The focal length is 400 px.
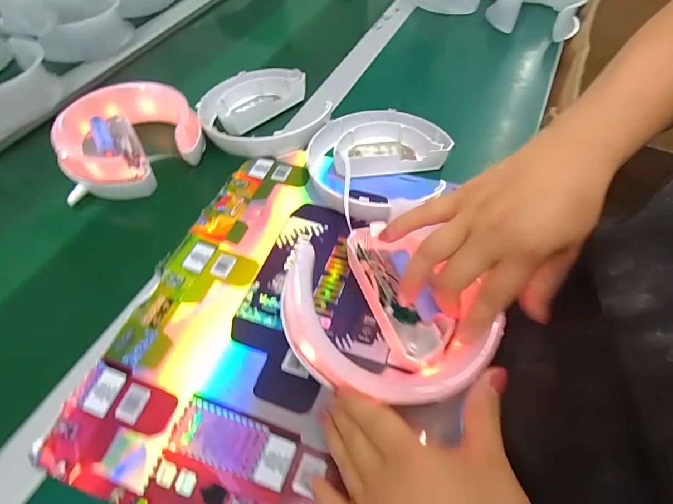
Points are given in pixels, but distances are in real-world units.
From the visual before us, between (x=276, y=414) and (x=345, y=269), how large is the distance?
142 mm

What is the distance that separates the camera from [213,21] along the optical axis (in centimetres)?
78.7

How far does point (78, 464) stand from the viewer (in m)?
0.276

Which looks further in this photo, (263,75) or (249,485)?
(263,75)

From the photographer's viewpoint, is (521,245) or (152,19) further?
(152,19)

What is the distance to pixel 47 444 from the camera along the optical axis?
0.283 metres

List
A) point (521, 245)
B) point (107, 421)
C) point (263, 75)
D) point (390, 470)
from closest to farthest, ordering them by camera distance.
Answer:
point (390, 470)
point (521, 245)
point (107, 421)
point (263, 75)

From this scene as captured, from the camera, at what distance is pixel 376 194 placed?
17.05 inches

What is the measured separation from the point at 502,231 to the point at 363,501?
0.180m

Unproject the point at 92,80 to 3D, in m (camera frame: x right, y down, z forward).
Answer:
(-0.361, -0.254, 0.584)

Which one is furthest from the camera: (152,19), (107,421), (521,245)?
(152,19)

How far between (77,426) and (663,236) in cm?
38.6

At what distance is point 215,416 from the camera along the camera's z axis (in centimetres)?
29.3

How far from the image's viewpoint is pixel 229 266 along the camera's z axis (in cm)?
37.5

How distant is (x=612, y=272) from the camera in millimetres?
209

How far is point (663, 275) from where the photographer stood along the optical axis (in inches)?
7.34

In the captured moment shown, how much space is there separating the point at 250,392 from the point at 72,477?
0.129m

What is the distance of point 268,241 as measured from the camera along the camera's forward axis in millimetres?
399

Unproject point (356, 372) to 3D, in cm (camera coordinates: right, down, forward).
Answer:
(1.3, 8.0, 26.2)

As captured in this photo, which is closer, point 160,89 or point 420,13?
point 160,89

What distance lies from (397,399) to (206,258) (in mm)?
226

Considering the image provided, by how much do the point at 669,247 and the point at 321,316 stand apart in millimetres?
240

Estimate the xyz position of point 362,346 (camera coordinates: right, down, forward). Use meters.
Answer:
(0.022, 0.079, 0.329)
